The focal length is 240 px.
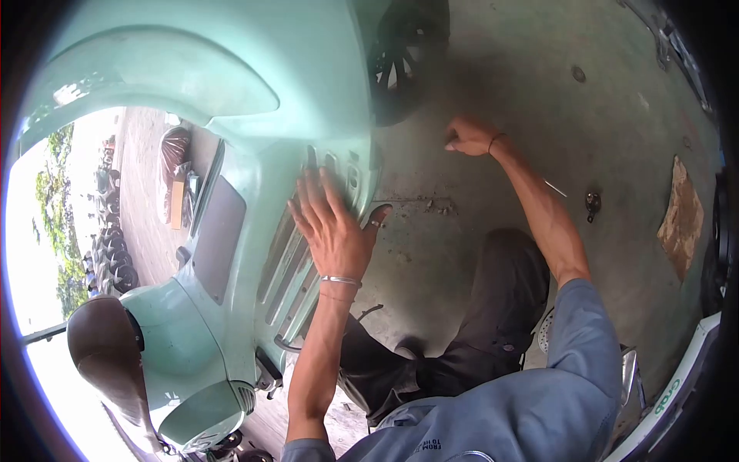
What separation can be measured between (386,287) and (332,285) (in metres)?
0.42

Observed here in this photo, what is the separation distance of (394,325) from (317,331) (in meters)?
0.47

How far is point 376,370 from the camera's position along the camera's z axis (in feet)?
1.65

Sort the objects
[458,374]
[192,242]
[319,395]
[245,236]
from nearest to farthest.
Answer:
[319,395], [245,236], [458,374], [192,242]

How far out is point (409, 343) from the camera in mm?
721

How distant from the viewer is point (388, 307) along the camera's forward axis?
732mm

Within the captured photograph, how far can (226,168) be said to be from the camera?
13.18 inches

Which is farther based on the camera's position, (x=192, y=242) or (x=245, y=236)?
(x=192, y=242)

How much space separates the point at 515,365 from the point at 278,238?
0.54 meters

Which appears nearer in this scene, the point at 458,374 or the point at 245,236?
the point at 245,236

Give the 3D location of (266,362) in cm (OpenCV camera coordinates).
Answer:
(-23.0, 29.4, 42.7)

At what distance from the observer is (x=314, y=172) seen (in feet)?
1.02

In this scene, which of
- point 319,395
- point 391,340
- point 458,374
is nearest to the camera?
point 319,395

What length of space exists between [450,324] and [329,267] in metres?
0.52

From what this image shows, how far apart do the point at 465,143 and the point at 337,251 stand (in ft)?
0.93

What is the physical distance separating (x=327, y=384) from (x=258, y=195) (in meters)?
0.31

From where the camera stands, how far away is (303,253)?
37.9 cm

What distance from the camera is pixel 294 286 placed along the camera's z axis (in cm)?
39.0

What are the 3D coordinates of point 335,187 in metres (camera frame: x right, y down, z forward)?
(-0.046, -0.055, 0.309)

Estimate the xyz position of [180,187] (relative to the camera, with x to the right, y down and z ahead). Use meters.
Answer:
(-1.087, -0.239, 1.025)

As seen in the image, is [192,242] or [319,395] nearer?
[319,395]

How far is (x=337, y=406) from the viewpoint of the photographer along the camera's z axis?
910mm

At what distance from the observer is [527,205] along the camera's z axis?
12.74 inches
